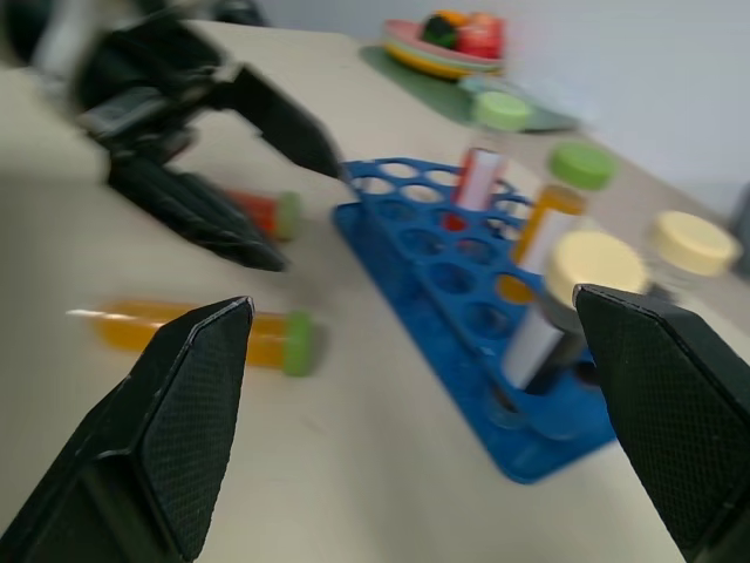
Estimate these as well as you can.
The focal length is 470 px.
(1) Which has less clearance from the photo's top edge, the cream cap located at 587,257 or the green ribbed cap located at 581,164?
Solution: The green ribbed cap.
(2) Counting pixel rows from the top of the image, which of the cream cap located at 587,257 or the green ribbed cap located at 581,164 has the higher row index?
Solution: The cream cap.
